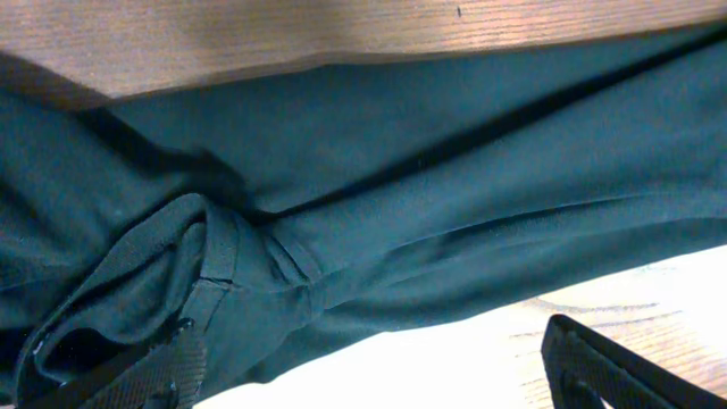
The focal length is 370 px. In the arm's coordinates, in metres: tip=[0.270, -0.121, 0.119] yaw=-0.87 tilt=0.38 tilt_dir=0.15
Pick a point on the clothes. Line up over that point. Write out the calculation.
Clothes: pixel (456, 170)
Going straight down, the gripper lands at: (323, 236)
Offset right in the image ≈ 0.079 m
Offset up in the image ≈ 0.037 m
Image right, in the arm's axes = (cos(yaw), sin(yaw)) = (cos(-0.87), sin(-0.87)) = (0.645, -0.764)
Image up, in the arm's axes = (-sin(yaw), cos(yaw)) = (0.764, 0.645)
Move = offset right × image right + offset up × image up = 0.079 × (0.645, -0.764) + 0.037 × (0.764, 0.645) = (0.079, -0.036) m
New position = tip + move = (0.270, -0.121) + (0.079, -0.036) = (0.349, -0.157) m
Distance to move = √(0.079² + (-0.036)²) = 0.087 m
Lined up before moving (within 0.02 m)? 0.087 ≥ 0.02, so no
